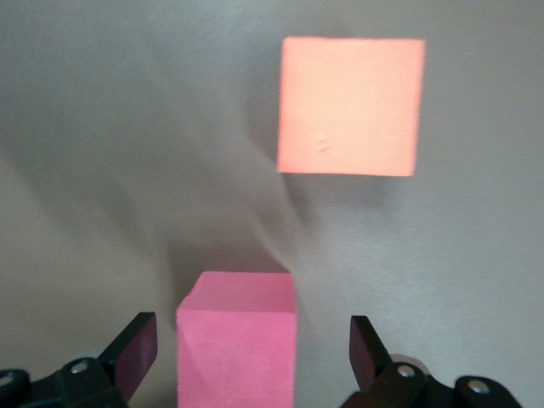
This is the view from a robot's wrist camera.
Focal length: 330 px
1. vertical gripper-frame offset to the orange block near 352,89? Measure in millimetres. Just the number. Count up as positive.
115
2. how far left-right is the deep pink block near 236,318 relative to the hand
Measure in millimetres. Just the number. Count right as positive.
-7
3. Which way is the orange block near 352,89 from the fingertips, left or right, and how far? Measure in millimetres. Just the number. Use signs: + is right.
45
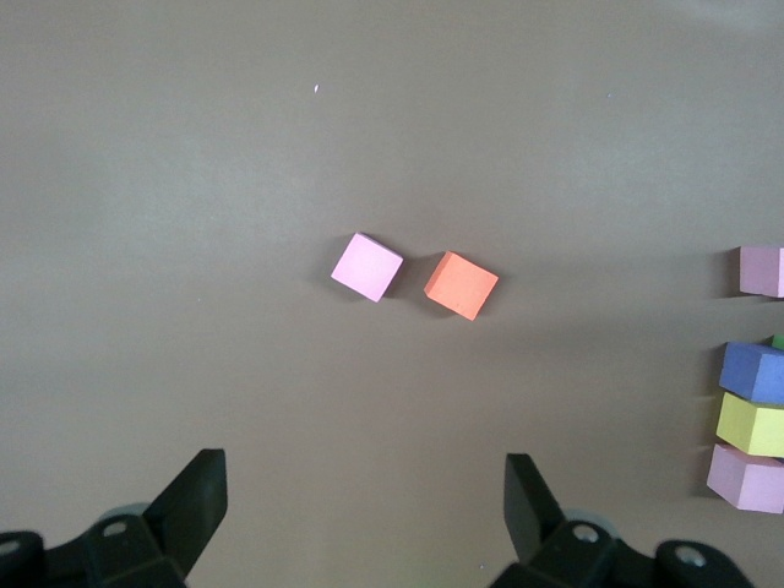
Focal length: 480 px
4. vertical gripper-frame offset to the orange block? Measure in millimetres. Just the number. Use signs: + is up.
44
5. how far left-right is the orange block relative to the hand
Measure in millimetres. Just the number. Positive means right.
83
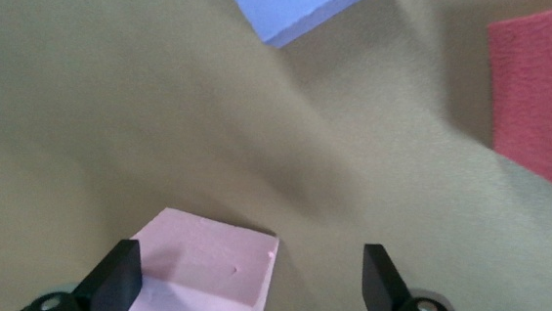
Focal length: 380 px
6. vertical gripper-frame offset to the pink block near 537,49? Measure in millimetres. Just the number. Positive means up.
90
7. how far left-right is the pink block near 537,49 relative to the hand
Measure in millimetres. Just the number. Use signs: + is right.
105
